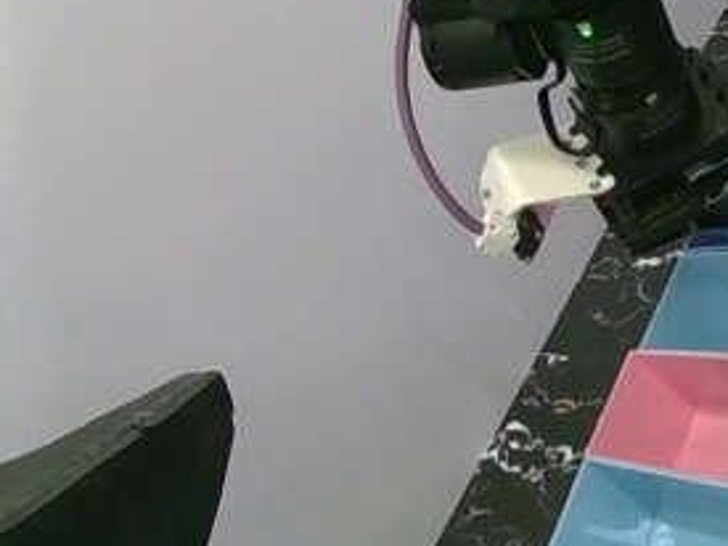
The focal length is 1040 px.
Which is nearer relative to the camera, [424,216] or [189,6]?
[189,6]

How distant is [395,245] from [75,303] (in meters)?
0.236

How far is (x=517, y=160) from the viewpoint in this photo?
567mm

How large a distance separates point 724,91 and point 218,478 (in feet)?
1.518

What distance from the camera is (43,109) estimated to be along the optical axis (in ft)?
2.291

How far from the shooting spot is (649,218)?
1.780 feet

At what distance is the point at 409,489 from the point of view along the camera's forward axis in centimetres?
82.5

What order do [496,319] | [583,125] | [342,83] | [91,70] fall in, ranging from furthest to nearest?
[496,319] → [342,83] → [91,70] → [583,125]

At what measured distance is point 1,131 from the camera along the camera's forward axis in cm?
68.9

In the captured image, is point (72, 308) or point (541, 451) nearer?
point (72, 308)

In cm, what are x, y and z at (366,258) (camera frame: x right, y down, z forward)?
(0.4, -1.1, 79.9)

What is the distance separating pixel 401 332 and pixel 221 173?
185 mm

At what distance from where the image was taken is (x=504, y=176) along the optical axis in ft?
1.848

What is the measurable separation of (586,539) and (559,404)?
20.6cm

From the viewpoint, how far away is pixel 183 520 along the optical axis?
5.40 inches

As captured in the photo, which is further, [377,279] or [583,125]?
[377,279]

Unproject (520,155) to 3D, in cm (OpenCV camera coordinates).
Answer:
(8.7, -6.6, 57.1)

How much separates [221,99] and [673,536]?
425 mm

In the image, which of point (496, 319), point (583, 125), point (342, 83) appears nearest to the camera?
point (583, 125)

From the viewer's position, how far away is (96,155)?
0.714 meters

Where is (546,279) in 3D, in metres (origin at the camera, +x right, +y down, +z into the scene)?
(0.156, 0.006, 0.871)

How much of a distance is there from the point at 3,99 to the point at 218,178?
0.144m

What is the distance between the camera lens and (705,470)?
0.619 m
